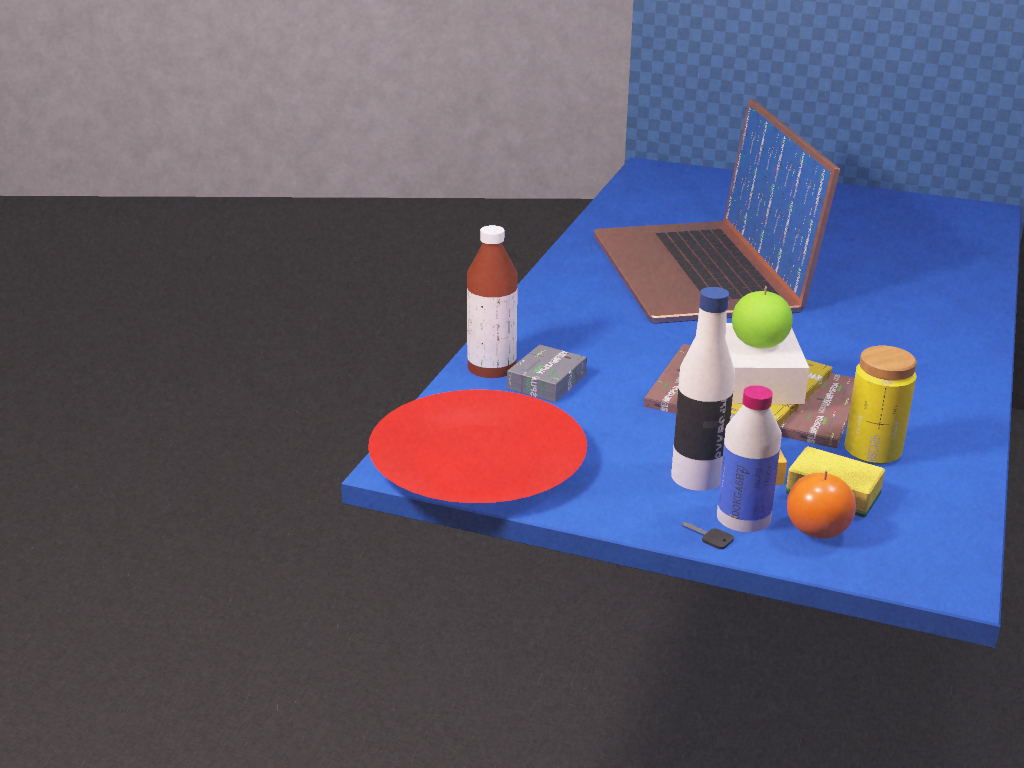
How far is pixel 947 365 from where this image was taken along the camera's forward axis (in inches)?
68.12

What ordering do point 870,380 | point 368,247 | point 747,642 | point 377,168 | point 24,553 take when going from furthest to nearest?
point 377,168 > point 368,247 > point 24,553 > point 747,642 > point 870,380

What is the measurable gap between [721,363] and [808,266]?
0.514 m

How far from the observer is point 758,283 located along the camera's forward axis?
1.928 metres

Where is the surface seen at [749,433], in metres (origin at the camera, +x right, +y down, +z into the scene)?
(0.245, 0.051, 1.336)

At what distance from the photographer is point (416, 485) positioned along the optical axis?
4.697 ft

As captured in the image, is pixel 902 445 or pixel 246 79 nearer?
pixel 902 445

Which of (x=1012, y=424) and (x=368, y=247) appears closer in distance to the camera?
(x=1012, y=424)

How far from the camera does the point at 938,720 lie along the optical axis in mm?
2207

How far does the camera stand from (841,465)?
144.4 cm

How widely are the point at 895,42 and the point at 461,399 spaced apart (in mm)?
1124

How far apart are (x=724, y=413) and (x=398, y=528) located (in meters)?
1.383

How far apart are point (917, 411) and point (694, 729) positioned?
81.1 cm

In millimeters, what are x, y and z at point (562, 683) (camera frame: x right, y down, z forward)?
(89, 528, 2279)

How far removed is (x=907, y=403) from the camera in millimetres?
1472

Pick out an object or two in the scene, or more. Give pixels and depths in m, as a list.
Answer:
- bottle [704,398]: 1.400 m
- plate [477,446]: 1.527 m

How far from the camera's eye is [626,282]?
1.940 meters

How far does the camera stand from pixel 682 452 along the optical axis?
1.444 meters
